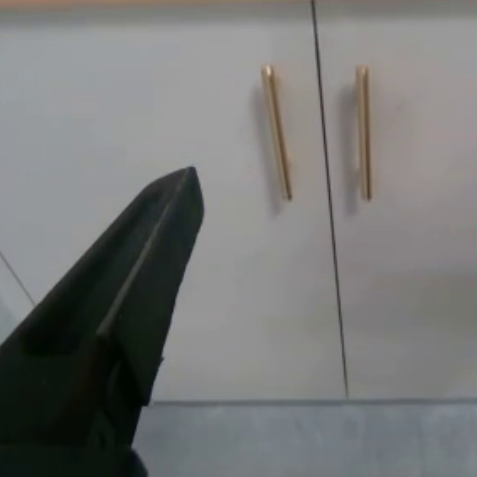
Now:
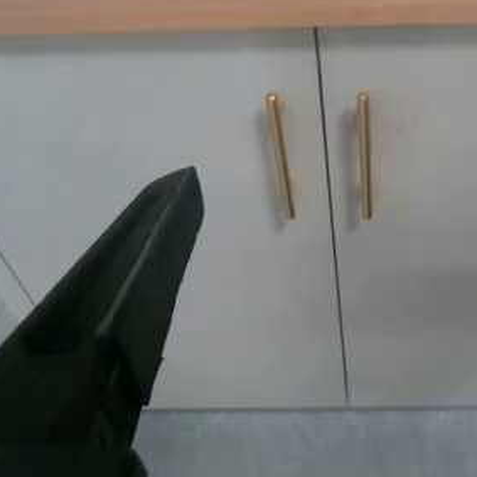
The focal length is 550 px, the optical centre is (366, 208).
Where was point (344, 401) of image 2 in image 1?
[344, 395]
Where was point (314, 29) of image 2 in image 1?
out of view
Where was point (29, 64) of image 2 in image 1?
[18, 38]
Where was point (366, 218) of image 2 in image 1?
[365, 202]
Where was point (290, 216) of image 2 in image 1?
[287, 198]
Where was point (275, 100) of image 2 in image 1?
[271, 74]
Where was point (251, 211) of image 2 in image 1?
[248, 193]
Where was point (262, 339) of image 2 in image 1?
[259, 329]
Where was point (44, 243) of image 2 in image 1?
[36, 228]
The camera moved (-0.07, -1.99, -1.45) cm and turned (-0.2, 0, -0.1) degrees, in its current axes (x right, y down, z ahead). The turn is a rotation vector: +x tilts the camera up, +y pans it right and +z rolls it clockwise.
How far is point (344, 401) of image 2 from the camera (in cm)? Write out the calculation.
Same point in image 1: (344, 395)
Lens distortion: small
Corrected for the turn = (344, 395) rotated by (0.2, 0, 0.1) degrees = (344, 393)
Disparity in y = 393 - 401 = -8 px, too small to triangulate
Estimated depth ≈ 83.3 cm
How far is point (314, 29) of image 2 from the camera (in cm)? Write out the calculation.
Same point in image 1: out of view, so can't triangulate
Estimated depth ≈ 43.2 cm
